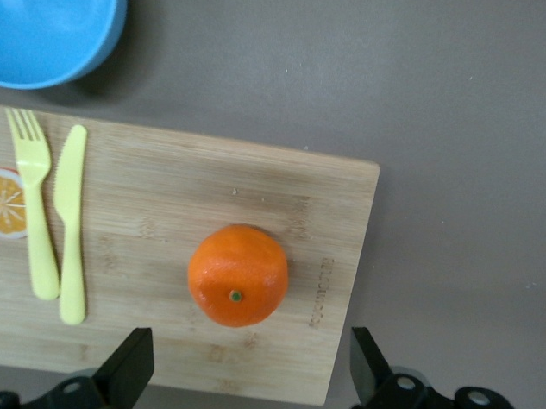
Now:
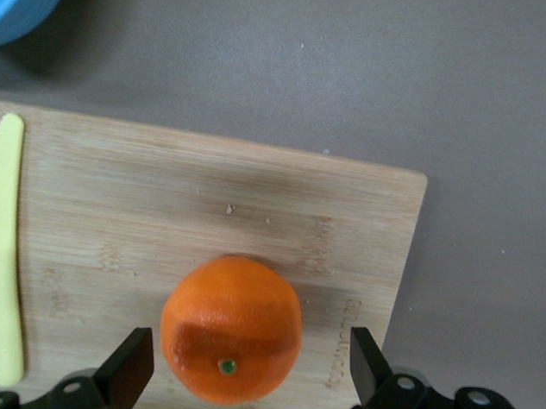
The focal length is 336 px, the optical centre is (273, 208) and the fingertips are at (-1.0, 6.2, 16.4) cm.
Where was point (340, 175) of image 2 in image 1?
[315, 165]
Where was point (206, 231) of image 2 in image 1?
[218, 208]
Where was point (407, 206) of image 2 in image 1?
[365, 188]
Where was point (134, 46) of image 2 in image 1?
[163, 72]
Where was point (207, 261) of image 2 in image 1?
[218, 229]
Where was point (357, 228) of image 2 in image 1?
[329, 204]
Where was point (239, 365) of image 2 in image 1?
[243, 296]
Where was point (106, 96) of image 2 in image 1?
[143, 109]
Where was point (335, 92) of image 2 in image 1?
[311, 104]
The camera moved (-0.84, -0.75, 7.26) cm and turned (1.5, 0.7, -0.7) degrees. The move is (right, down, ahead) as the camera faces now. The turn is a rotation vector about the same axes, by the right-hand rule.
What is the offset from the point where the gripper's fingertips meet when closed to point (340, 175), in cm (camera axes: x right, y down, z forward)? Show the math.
Same point in image 1: (315, 165)
Lens distortion: small
Without the rotation = (315, 165) rotated by (-1.5, -0.7, 0.7) degrees = (311, 174)
Shift in x = 311 − 340 = -29 px
Pixels from centre = 311 − 273 = 38 px
Depth = (focal length × move right − pixels from centre × move ahead) / shift = (336 × (-0.84) − 38 × 7.26) / (-29) = (-282.24 − 275.88) / (-29) = -558.12 / (-29) = 19.2 cm
Right of the camera = (x − centre x) × depth / focal length = (340 − 273) × 19.2 / 336 = 3.8 cm
Down from the camera = (y − centre y) × depth / focal length = (175 − 208) × 19.2 / 336 = -1.9 cm
Offset = (right, down, depth) − fingertips = (3.8, -1.9, 19.2) − (-1.0, 6.2, 16.4) = (4.8, -8.1, 2.8) cm
Would the fingertips close on that exact spot? no
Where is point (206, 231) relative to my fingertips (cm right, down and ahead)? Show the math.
Same point in image 1: (218, 208)
Lens distortion: small
Without the rotation = (218, 208) rotated by (-1.5, -0.7, 0.7) degrees = (214, 216)
Shift in y = 216 − 231 = -15 px
Pixels from centre = 216 − 208 = 8 px
Depth = (focal length × move down − pixels from centre × move ahead) / shift = (336 × (-0.75) − 8 × 7.26) / (-15) = (-252 − 58.08) / (-15) = -310.08 / (-15) = 20.7 cm
Right of the camera = (x − centre x) × depth / focal length = (206 − 273) × 20.7 / 336 = -4.1 cm
Down from the camera = (y − centre y) × depth / focal length = (231 − 208) × 20.7 / 336 = 1.4 cm
Offset = (right, down, depth) − fingertips = (-4.1, 1.4, 20.7) − (-1.0, 6.2, 16.4) = (-3.1, -4.8, 4.3) cm
Would the fingertips close on that exact spot? no
